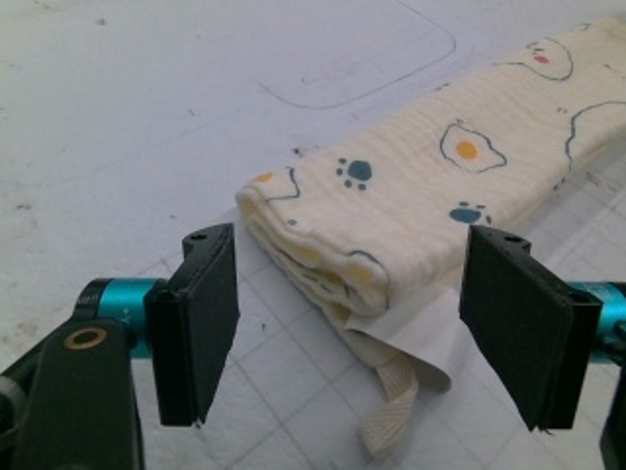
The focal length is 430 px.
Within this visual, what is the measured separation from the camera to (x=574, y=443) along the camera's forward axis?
0.439 feet

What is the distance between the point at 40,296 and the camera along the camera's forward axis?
143mm

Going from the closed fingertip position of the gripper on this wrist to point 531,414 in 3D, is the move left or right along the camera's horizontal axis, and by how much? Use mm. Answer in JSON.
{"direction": "right", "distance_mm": 30}

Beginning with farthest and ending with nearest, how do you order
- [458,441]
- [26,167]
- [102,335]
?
[26,167]
[458,441]
[102,335]

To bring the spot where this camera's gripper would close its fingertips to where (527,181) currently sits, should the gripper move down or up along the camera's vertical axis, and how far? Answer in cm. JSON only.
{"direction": "up", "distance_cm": 2.9}

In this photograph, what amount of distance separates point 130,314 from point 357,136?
13.1 cm

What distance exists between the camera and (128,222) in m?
0.165

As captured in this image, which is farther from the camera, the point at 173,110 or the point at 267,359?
the point at 173,110

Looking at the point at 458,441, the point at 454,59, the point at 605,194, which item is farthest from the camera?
the point at 454,59

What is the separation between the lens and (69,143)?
0.612 ft

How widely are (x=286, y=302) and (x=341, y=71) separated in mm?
153

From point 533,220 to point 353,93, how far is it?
0.113 m

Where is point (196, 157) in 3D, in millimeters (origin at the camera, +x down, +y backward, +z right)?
(-35, -190, -52)

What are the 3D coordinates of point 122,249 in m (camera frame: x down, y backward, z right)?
(0.005, -0.157, -0.071)

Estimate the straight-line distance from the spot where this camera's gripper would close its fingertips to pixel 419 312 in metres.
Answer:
0.043

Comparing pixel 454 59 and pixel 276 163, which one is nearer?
pixel 276 163

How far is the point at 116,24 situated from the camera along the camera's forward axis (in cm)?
25.0

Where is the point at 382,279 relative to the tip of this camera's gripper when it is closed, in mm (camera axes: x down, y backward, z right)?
(5, -7, 11)

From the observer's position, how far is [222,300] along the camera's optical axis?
0.088 metres

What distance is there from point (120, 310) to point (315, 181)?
0.325ft

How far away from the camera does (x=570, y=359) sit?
7.0 centimetres

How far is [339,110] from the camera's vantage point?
22.3 cm

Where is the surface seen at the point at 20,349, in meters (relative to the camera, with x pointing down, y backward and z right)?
(0.036, -0.131, -0.092)

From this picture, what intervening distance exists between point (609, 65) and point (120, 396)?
30.4 centimetres

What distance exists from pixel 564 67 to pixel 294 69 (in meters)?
0.151

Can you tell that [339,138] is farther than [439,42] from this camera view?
No

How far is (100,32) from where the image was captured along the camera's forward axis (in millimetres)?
243
